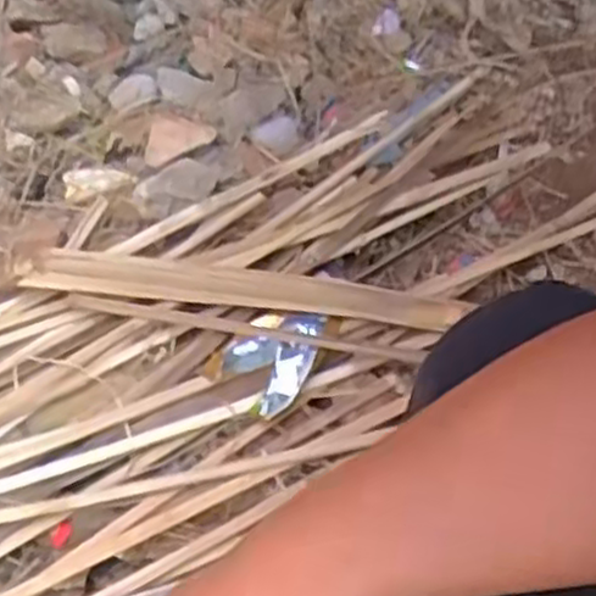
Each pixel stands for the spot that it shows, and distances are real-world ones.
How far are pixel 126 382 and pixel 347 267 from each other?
0.888 feet

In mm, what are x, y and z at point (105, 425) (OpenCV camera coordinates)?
(-180, 121, 866)

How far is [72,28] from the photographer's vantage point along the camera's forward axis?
1318 mm

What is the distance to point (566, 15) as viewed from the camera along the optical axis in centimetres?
125.8

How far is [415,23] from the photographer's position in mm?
1252

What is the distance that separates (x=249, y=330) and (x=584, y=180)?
476mm

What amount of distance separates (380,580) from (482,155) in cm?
81.6

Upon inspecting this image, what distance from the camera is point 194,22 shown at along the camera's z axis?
49.99 inches

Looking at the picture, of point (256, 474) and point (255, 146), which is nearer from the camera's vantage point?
point (256, 474)

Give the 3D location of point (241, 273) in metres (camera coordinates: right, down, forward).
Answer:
(-0.056, -0.025, 0.934)

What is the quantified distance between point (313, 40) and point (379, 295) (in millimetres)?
475

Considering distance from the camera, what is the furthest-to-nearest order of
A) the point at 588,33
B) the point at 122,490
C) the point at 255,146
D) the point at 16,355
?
1. the point at 588,33
2. the point at 255,146
3. the point at 16,355
4. the point at 122,490

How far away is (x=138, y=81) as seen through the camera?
1.201 meters

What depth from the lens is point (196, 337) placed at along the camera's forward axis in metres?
0.902

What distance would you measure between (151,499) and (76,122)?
0.575 m

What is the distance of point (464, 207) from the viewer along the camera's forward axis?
1.028 metres

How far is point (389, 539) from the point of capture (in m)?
0.332

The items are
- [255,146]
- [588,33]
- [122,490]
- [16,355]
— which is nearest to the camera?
[122,490]

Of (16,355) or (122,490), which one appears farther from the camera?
(16,355)

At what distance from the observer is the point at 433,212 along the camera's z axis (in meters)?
1.012

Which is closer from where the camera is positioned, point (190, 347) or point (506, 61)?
point (190, 347)

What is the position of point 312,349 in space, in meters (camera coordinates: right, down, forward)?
(0.015, 0.050, 0.876)

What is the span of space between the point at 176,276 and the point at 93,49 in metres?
0.497
